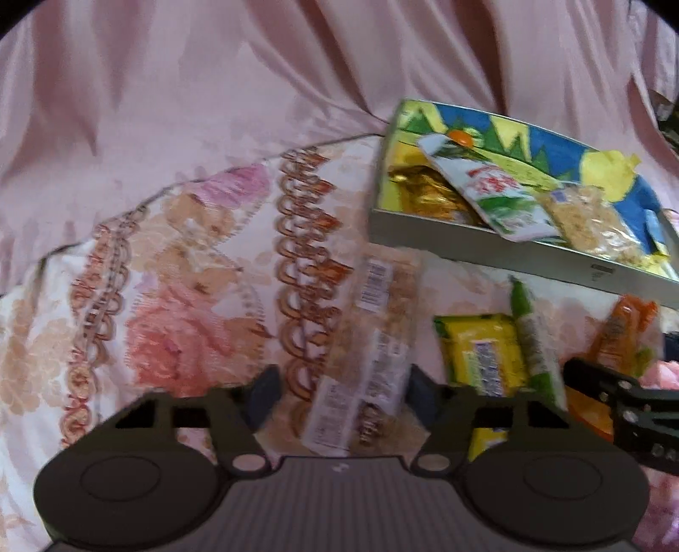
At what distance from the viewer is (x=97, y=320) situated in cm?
17.8

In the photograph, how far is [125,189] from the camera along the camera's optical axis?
25.7cm

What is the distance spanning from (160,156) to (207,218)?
142 millimetres

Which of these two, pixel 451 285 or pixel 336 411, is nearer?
pixel 336 411

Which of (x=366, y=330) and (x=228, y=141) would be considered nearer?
(x=366, y=330)

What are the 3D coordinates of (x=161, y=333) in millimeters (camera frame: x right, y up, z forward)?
(-114, -24, 177)

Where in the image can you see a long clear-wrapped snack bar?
(368, 361)

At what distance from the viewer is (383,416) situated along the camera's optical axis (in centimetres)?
13.0

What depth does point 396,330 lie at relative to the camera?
0.499ft

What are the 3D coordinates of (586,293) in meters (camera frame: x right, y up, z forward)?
(0.197, 0.002, 0.195)

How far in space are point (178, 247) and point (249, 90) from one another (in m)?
0.259

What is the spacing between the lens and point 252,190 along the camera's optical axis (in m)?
0.261

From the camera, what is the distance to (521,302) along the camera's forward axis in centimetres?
16.7

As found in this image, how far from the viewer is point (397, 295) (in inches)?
6.40

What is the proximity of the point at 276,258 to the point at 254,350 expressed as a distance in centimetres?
7.2

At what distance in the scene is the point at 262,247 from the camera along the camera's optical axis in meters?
0.223

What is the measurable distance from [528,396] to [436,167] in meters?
0.218

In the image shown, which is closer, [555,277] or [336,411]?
[336,411]
